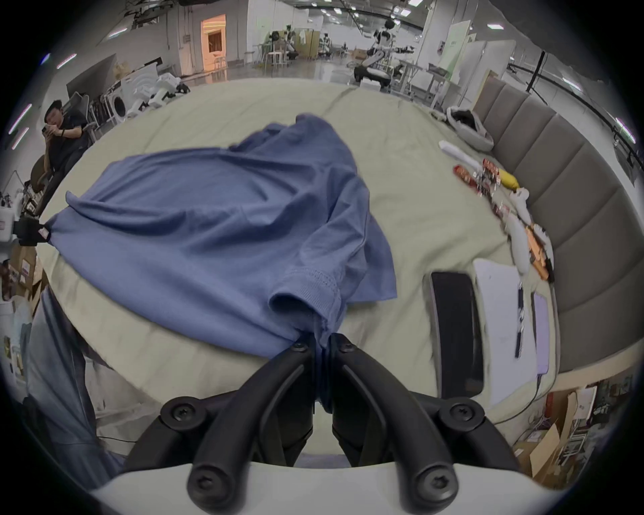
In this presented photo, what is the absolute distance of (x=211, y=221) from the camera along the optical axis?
18.8cm

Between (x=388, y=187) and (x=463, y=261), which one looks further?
(x=388, y=187)

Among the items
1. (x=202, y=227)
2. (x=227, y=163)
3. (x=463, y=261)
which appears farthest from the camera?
(x=227, y=163)

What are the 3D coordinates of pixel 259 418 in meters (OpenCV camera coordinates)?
(-0.020, 0.051, 0.045)

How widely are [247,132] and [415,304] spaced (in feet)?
1.381

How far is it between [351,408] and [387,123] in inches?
22.80

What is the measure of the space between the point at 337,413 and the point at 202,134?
508 millimetres

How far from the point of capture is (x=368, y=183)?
0.272 m

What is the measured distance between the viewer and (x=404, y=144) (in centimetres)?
36.3

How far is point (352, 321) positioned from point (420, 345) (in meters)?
0.080

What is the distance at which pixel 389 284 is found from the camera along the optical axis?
18.3 centimetres

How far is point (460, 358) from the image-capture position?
0.522 ft

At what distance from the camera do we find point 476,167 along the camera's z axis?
377mm

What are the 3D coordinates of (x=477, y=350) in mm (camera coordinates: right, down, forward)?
(189, 113, 164)

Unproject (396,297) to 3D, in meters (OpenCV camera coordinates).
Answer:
(0.075, 0.040, 0.180)

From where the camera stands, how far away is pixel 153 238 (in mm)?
180

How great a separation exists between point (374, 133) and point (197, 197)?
0.381 meters

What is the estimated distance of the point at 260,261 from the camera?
0.180 m

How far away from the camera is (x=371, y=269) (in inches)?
7.24

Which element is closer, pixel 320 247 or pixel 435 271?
pixel 320 247

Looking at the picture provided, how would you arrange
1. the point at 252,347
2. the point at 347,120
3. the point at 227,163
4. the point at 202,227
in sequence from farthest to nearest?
the point at 347,120 > the point at 227,163 > the point at 202,227 > the point at 252,347

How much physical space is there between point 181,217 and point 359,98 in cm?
69.7

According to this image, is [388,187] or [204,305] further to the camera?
[388,187]
